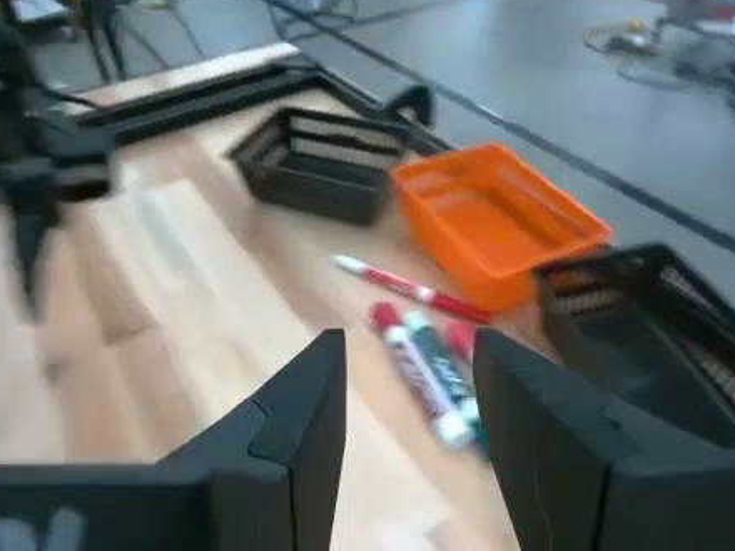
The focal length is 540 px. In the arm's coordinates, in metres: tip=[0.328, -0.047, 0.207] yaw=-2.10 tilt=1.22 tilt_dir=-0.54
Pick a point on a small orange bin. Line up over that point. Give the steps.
Small orange bin: at (495, 222)
Where the gripper would land: below the image
Error right in the image ≈ 0.119 m
Error up in the image ≈ 0.326 m
Image right, in the arm's axes = (cos(yaw), sin(yaw)) = (cos(-2.10), sin(-2.10)) = (-0.505, -0.863)
Image up, in the arm's axes = (-sin(yaw), cos(yaw)) = (0.863, -0.505)
Move = error right × image right + error up × image up = 0.119 × (-0.505, -0.863) + 0.326 × (0.863, -0.505) = (0.221, -0.267) m
New position = tip + move = (0.328, -0.047) + (0.221, -0.267) = (0.549, -0.314) m
Distance to move = √(0.221² + (-0.267)²) = 0.347 m
Lined up before the move (within 0.02 m)? 0.347 ≥ 0.02, so no
